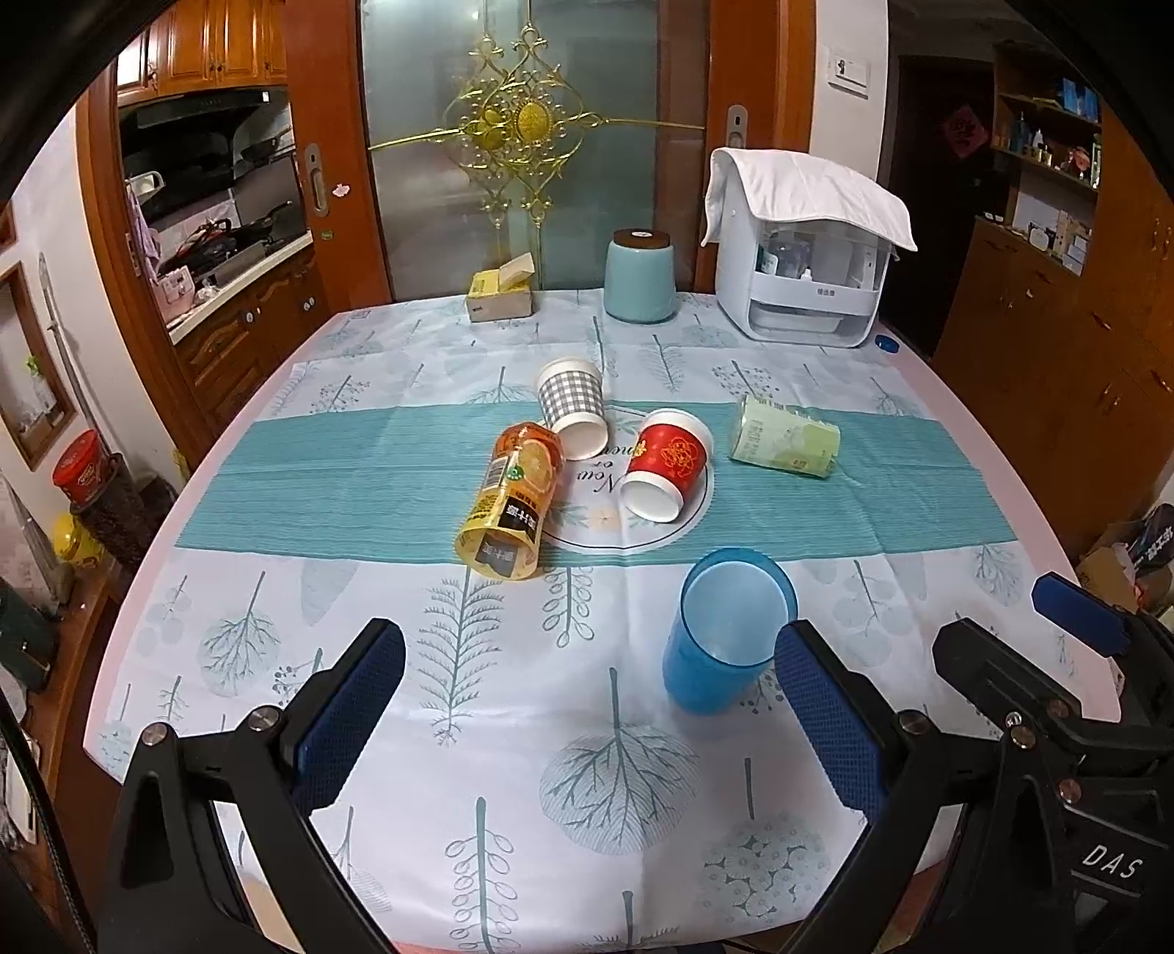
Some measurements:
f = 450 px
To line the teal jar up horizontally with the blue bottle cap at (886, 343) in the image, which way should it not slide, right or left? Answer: left
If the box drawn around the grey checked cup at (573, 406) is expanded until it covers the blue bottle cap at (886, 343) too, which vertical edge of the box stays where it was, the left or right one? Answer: left
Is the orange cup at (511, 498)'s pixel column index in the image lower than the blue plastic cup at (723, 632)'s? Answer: yes
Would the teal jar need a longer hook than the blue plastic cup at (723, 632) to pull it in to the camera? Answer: yes
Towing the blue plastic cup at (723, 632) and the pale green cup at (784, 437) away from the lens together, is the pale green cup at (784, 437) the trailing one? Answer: no
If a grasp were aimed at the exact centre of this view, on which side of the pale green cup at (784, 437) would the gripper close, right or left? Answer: left
